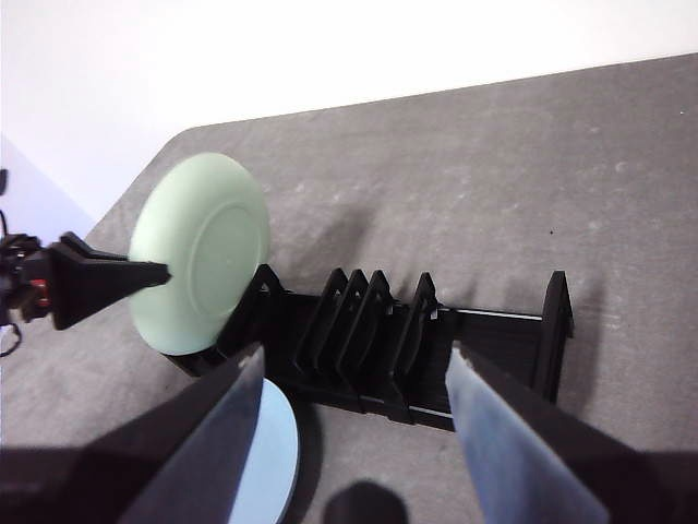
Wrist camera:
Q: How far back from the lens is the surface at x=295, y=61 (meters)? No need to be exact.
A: About 0.84 meters.
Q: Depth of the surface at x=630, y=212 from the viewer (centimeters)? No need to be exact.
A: About 49 centimeters.
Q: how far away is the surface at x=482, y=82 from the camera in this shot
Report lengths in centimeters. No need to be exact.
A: About 74 centimeters.
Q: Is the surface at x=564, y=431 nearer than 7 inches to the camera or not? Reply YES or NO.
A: YES.
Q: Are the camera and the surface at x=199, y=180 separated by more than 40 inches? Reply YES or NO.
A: NO.
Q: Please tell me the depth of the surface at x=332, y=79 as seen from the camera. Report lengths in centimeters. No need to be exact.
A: About 84 centimeters.
